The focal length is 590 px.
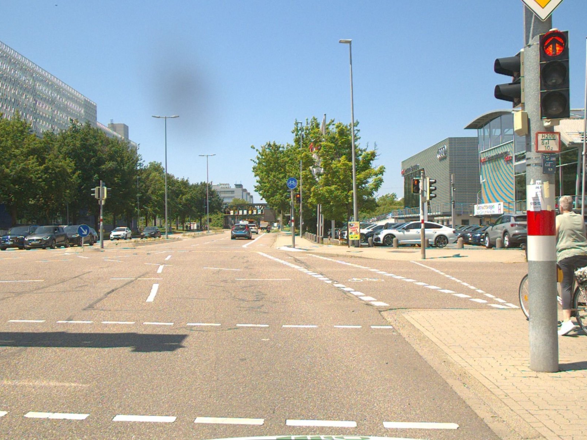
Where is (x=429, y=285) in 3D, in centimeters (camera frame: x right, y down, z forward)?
(303, 141, 1327)

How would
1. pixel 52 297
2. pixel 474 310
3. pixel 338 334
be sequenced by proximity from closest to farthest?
pixel 338 334 → pixel 474 310 → pixel 52 297

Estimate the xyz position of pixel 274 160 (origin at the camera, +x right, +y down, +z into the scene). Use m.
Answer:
(-2.12, -6.33, 66.18)

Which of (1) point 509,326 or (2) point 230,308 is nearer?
(1) point 509,326

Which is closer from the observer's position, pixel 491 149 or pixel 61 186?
pixel 491 149

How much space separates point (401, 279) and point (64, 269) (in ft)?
33.6

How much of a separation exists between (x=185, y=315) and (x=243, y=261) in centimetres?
1259

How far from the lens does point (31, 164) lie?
6038cm

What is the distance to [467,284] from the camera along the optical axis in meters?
13.8

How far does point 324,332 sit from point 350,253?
57.5 ft

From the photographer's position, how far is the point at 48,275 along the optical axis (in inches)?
636

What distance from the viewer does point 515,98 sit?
6.42 meters

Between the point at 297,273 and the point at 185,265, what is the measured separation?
16.6 ft

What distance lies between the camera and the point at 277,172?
208 ft

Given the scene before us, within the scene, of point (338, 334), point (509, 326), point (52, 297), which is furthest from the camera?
point (52, 297)

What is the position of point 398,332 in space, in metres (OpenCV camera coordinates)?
(1.41, 1.45, 8.02)

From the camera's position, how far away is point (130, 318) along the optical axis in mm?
8914

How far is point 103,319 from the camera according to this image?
8.82 metres

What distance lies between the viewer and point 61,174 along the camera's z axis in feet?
217

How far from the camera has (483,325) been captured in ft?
27.6

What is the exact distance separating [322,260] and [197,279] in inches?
306

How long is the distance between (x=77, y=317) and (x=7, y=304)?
2179mm
